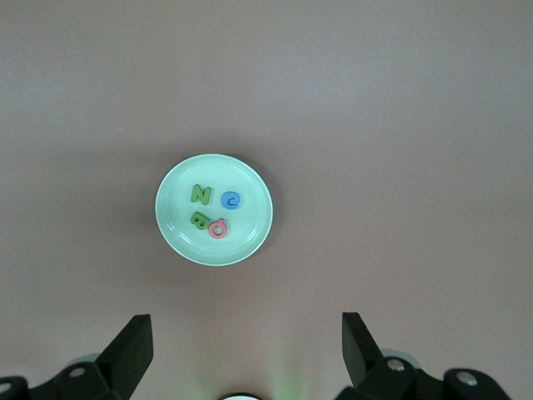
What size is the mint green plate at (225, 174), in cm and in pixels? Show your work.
Physical span ≈ 19.7 cm
Opposite edges: (156, 210), (272, 210)
Apparent span = 272 − 156 = 116 px
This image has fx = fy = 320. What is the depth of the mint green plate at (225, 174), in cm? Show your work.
Distance = focal length × physical span / apparent span = 320 × 19.7 / 116 = 54.3 cm
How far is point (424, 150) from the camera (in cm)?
54.1
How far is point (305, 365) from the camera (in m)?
0.66
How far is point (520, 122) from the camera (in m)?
0.53
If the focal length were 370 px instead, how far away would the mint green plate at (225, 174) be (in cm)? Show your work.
Distance = focal length × physical span / apparent span = 370 × 19.7 / 116 = 62.8 cm
